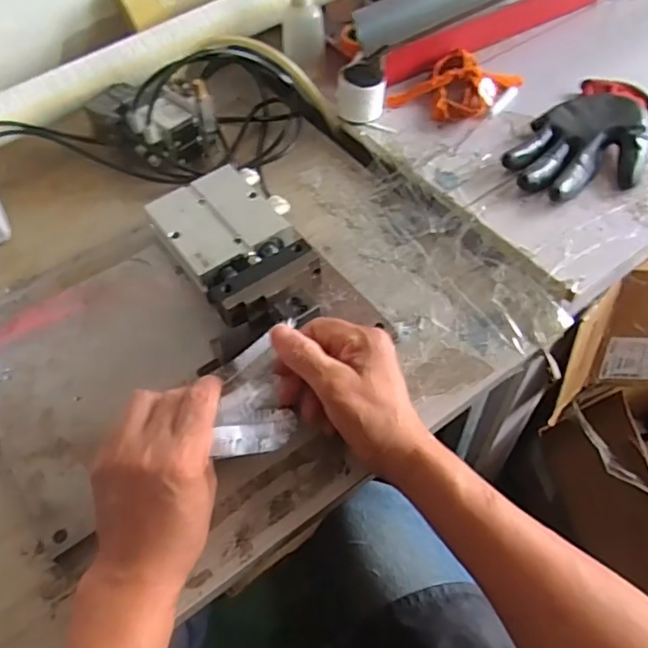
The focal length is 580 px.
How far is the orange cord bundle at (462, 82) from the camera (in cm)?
66.4
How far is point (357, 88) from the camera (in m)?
0.626
